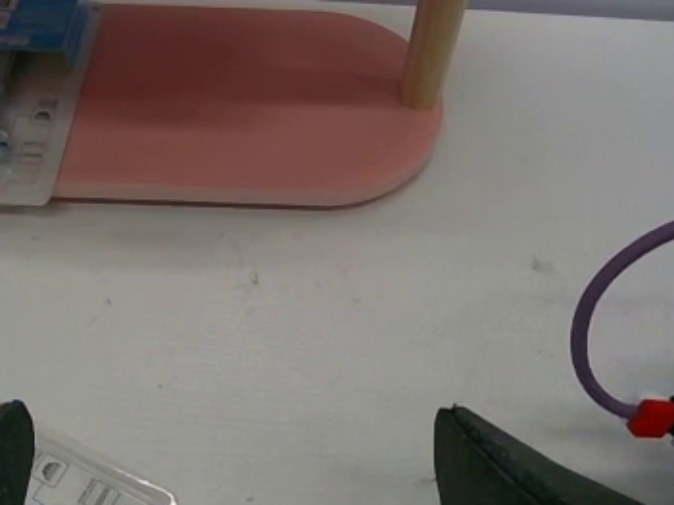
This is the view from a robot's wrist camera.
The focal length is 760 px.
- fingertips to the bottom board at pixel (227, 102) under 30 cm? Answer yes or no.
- no
